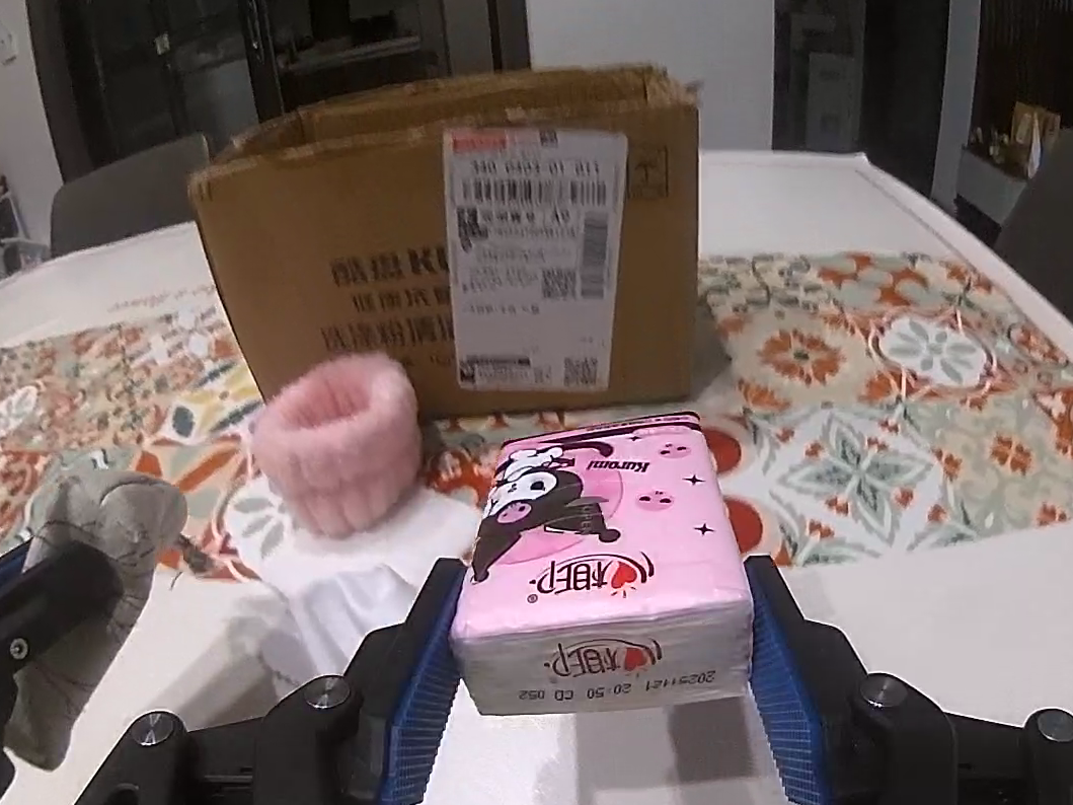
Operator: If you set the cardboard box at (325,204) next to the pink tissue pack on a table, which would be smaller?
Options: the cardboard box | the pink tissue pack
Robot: the pink tissue pack
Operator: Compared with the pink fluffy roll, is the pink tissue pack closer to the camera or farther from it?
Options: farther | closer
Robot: closer
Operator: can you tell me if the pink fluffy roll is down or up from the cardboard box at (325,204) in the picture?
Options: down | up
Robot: down
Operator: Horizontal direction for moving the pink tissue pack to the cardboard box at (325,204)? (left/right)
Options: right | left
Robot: left
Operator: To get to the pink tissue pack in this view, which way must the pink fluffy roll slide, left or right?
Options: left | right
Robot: right
